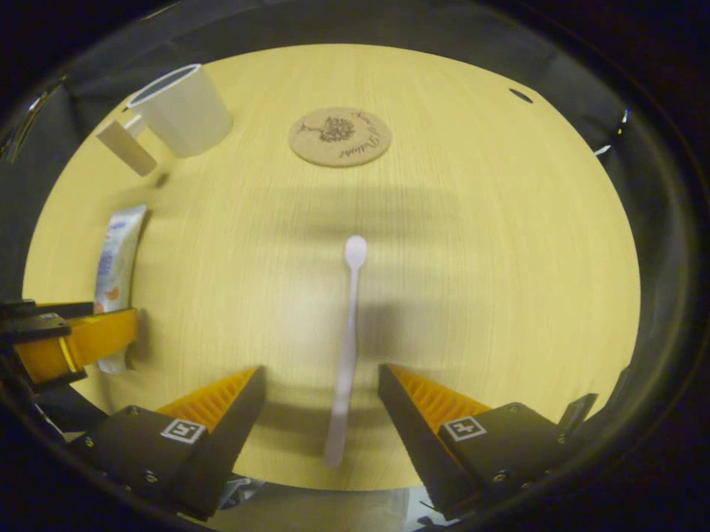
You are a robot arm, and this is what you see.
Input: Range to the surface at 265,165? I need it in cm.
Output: about 19.4 cm
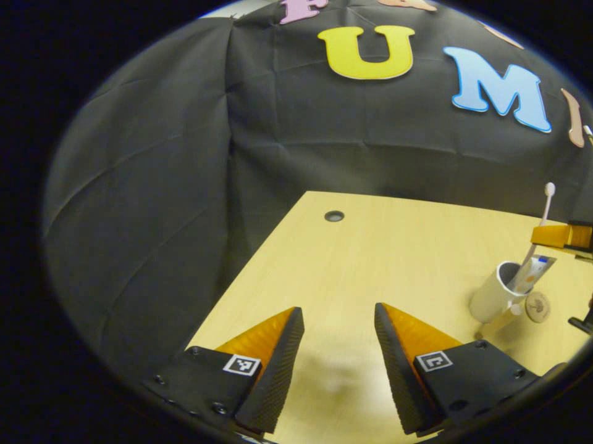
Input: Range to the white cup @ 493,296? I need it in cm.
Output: about 17.0 cm
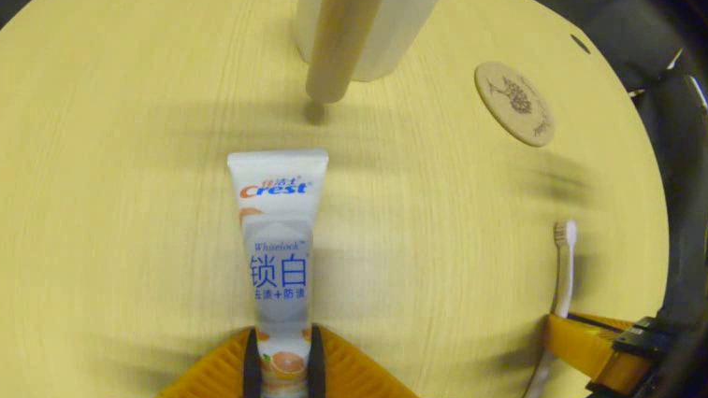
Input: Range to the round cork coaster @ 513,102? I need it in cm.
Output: about 24.6 cm
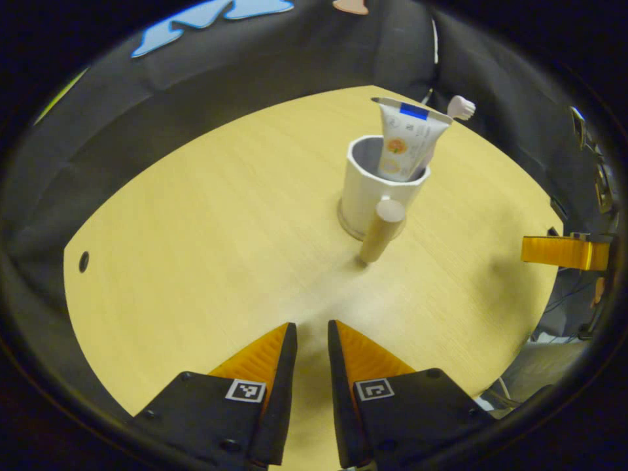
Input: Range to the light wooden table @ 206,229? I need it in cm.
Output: about 24.7 cm
